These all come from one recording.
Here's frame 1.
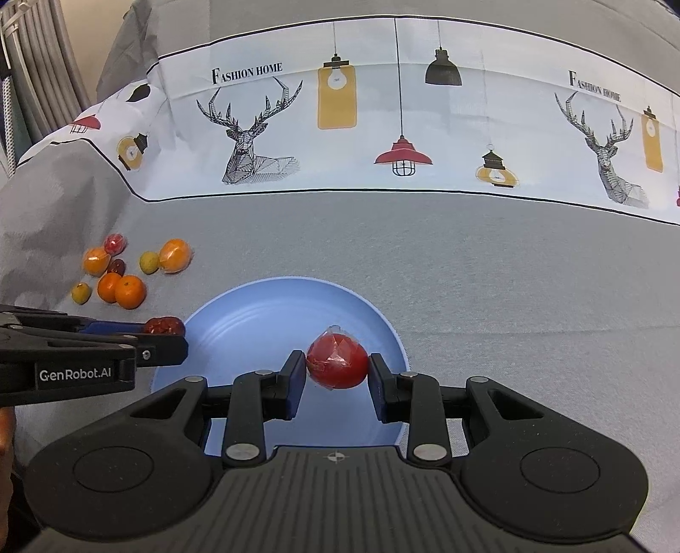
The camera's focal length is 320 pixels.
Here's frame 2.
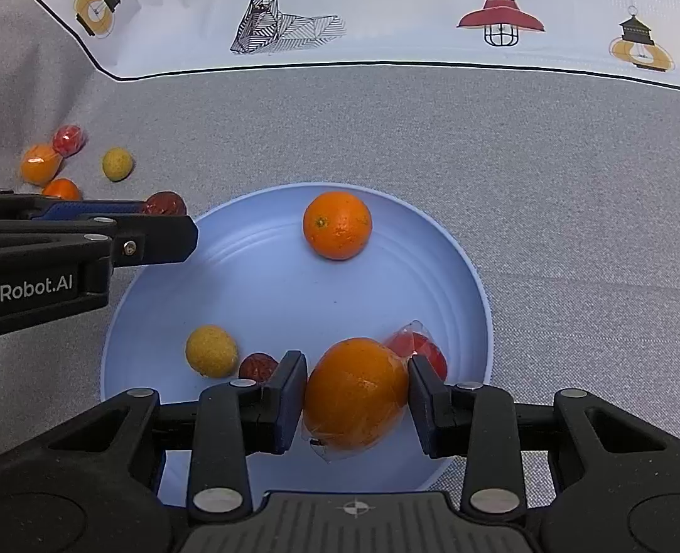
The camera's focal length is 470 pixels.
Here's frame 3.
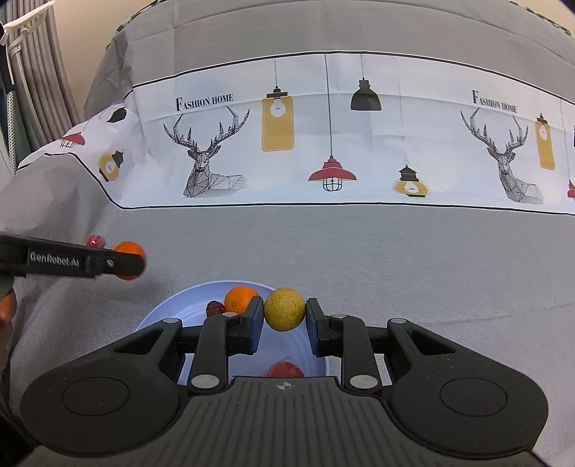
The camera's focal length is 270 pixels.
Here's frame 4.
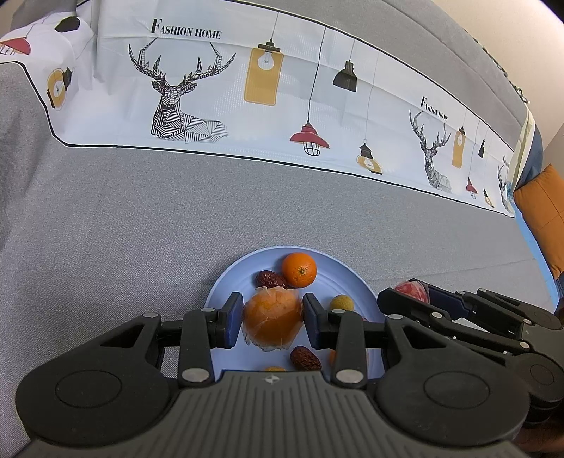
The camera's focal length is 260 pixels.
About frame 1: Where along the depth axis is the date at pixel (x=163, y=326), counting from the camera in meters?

The date at pixel (x=163, y=326) sits about 0.183 metres away.

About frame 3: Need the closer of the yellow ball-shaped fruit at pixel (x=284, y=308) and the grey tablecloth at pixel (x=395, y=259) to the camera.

the yellow ball-shaped fruit

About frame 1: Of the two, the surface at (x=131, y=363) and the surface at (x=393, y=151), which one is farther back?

the surface at (x=393, y=151)

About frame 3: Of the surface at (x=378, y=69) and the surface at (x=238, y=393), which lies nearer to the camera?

Looks like the surface at (x=238, y=393).

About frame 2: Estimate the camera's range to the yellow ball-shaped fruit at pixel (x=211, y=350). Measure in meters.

Roughly 0.229 metres.

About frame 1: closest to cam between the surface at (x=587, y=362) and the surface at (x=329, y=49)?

Closer: the surface at (x=587, y=362)

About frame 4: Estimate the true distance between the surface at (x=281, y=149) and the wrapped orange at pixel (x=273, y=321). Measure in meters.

roughly 0.351 metres

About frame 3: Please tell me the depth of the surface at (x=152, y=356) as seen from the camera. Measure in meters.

0.064 metres.

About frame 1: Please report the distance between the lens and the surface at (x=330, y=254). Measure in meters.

0.334 metres, roughly.

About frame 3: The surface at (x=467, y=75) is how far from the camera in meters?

It's 0.374 metres away.

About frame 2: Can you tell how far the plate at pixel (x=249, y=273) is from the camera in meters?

Roughly 0.274 metres from the viewpoint.

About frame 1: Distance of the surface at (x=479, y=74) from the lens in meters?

The surface at (x=479, y=74) sits about 0.381 metres away.

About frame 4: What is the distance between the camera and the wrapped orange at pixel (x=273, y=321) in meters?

Looks like 0.135 metres.

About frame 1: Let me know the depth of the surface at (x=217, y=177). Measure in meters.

Somewhere near 0.467 metres.

